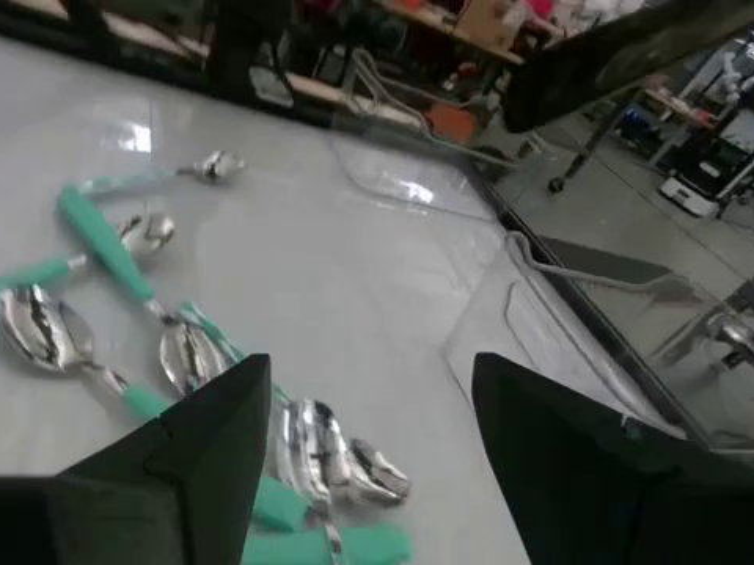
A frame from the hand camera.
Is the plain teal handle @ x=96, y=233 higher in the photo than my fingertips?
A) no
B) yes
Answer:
B) yes
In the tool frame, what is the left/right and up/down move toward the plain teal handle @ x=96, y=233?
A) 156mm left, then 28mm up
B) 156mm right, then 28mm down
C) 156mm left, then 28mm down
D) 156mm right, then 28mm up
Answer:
C) 156mm left, then 28mm down
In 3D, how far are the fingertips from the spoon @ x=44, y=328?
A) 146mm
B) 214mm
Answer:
B) 214mm
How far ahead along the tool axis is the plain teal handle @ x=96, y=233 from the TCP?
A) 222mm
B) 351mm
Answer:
A) 222mm
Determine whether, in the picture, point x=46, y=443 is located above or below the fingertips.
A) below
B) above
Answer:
A) below
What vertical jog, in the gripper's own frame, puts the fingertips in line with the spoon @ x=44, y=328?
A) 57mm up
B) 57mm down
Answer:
B) 57mm down
